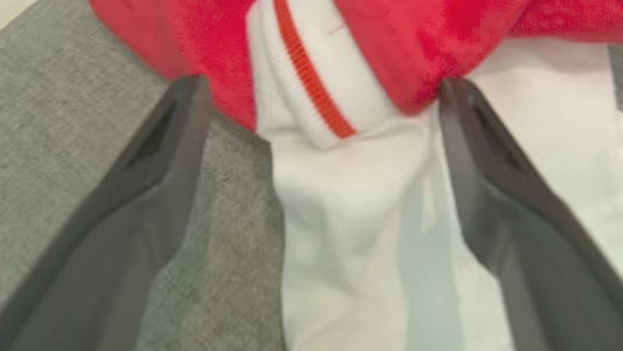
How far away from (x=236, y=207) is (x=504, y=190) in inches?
3.06

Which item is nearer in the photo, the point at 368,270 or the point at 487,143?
the point at 487,143

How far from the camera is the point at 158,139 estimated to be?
0.300 ft

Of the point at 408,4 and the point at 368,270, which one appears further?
the point at 368,270

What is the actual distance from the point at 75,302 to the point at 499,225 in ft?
0.177

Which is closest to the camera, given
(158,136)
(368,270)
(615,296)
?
(615,296)

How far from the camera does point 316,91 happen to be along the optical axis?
0.325 feet

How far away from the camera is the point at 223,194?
0.469 ft

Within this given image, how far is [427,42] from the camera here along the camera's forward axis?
95 mm

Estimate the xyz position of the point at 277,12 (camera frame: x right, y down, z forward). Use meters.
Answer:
(-0.006, -0.029, 0.099)

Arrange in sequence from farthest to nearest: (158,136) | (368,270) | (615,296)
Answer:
(368,270) > (158,136) > (615,296)

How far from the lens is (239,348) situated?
0.133 metres

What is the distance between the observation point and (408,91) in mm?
99

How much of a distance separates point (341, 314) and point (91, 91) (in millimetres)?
90

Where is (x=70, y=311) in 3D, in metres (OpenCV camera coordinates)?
(-0.028, 0.015, 0.069)

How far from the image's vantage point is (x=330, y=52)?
97 mm

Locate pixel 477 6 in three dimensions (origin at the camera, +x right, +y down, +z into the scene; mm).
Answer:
(29, -29, 96)

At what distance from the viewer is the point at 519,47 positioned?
0.123m

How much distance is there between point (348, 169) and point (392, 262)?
2.6cm

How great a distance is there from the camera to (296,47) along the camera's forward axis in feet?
0.320

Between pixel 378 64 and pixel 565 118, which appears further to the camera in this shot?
pixel 565 118

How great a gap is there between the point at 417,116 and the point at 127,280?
5.9 centimetres
